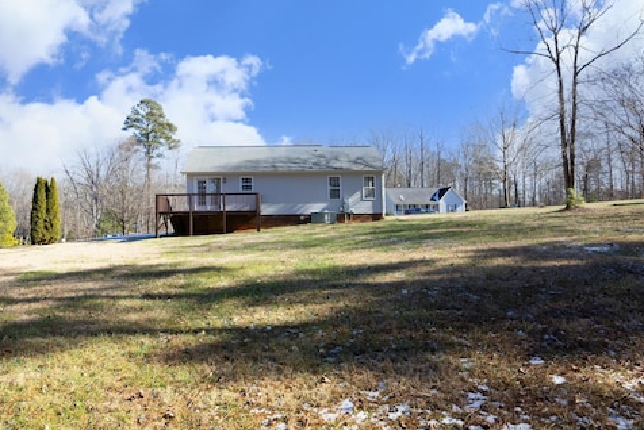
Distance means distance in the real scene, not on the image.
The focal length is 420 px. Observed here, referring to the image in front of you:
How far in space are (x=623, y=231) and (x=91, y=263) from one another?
43.9ft

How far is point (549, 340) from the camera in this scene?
14.2ft

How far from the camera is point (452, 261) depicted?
8.14 meters

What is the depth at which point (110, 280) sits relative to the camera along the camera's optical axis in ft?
26.0

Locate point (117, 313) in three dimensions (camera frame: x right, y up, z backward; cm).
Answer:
(-281, -134, -558)

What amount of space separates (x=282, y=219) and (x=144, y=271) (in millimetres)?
13122

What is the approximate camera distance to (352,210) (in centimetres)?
2220

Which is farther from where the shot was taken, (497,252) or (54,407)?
(497,252)

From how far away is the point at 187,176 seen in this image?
21.3m

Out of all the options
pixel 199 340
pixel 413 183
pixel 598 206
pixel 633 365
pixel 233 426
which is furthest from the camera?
pixel 413 183

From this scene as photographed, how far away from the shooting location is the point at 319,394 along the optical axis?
332 cm

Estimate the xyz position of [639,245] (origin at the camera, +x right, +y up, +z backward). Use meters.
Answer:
(6.03, -0.55, -8.63)

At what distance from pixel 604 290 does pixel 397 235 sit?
773cm

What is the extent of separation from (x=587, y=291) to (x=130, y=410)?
218 inches

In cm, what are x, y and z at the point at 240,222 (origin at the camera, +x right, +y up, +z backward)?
(-423, -36, -2108)

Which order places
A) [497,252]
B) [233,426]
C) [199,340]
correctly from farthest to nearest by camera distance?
[497,252] → [199,340] → [233,426]

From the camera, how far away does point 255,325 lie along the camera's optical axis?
16.5 ft

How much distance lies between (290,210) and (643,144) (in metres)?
14.5

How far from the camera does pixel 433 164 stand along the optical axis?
58917 millimetres

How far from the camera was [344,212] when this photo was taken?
22.0 meters

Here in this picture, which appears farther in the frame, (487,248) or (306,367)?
(487,248)

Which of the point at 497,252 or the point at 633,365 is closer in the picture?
the point at 633,365

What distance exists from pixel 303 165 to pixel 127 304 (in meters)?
16.9
